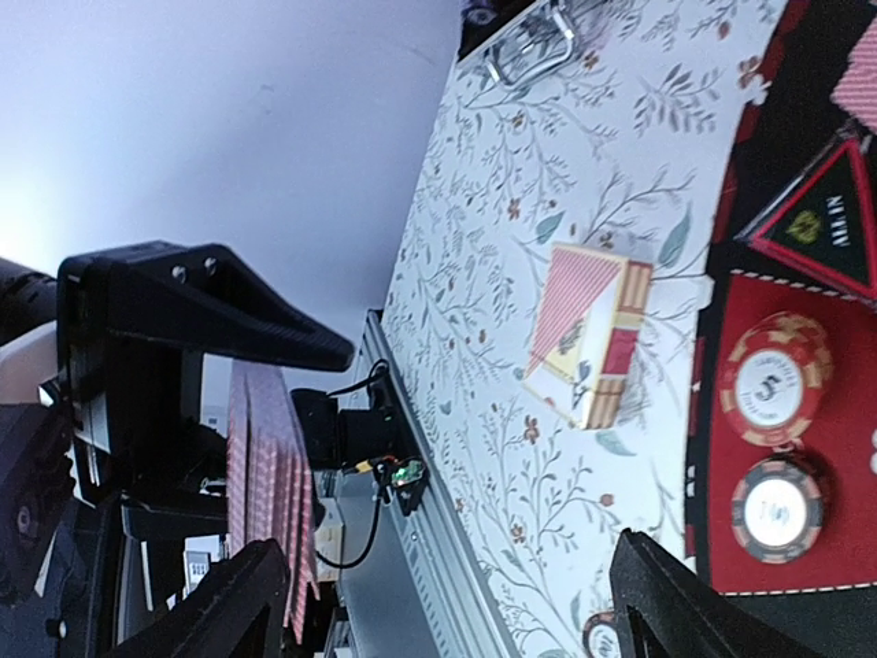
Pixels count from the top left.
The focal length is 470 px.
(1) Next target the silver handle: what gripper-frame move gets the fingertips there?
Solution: 79 mm to the right, then 133 mm up, then 276 mm forward
